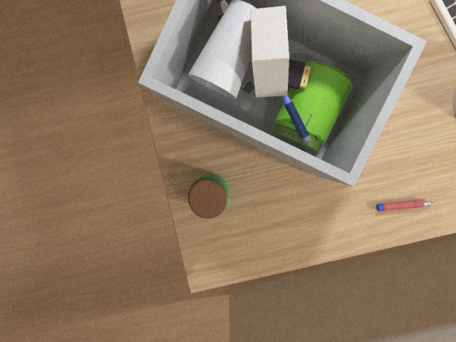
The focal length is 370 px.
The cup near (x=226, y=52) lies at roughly 47.7 cm from the camera.
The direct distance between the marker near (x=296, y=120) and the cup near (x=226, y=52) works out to 13.7 cm.
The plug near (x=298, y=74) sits 53.3 cm from the camera.
